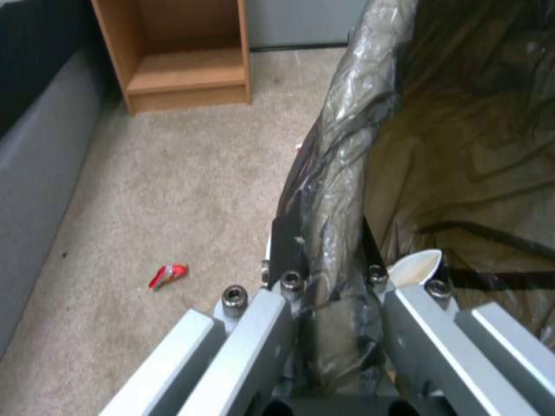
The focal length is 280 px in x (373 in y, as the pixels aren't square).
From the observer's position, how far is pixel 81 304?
0.55 m

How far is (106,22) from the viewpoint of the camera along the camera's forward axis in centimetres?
77.5

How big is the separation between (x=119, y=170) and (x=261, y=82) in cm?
51.5

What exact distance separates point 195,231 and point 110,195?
249mm

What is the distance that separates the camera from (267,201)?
690 millimetres

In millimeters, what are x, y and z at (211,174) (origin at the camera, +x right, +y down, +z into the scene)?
(-171, -74, 751)

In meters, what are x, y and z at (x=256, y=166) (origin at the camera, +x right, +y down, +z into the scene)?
(-0.053, -0.091, 0.765)

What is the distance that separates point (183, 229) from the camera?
648mm

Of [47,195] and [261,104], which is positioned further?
[261,104]

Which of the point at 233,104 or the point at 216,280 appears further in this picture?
the point at 233,104

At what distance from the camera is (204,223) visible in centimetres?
65.8

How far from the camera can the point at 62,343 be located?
1.652ft

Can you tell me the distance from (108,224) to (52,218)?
11.3 centimetres

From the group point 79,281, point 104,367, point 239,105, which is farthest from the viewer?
point 239,105

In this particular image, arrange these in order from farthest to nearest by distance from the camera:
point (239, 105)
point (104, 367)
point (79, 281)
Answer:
point (239, 105) > point (79, 281) > point (104, 367)

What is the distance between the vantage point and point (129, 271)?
23.15 inches

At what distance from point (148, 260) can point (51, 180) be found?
0.848 ft

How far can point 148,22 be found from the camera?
3.421ft

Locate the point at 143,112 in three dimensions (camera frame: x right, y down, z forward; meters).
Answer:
(-0.427, -0.239, 0.917)

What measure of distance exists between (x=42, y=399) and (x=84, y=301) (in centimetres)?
13.6

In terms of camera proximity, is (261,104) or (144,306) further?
(261,104)

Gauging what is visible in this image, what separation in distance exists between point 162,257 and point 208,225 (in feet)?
0.36

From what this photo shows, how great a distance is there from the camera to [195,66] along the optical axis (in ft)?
3.11
